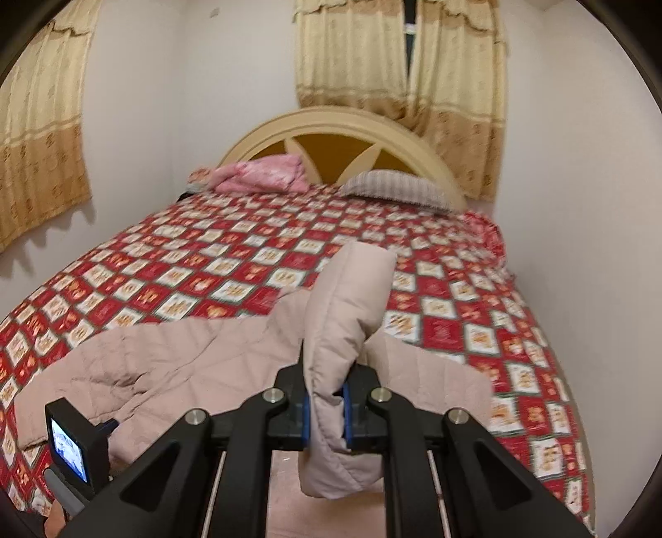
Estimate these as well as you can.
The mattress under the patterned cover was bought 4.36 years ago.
Query: Depth-wise, which is further back, the red patchwork bedspread at x=248, y=265 or the striped pillow at x=396, y=190?
Result: The striped pillow
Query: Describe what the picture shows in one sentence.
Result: A black gripper pinches a pale pink quilted item, possibly a jacket, over a bed with a red and white patterned cover, in a white-walled room with beige curtains.
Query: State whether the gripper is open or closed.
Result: The gripper is closed on a fold of pale pink quilted fabric.
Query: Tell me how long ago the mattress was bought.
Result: The mattress was bought 4.36 years ago.
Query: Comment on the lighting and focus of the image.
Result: The room is evenly lit and the image is reasonably clear.
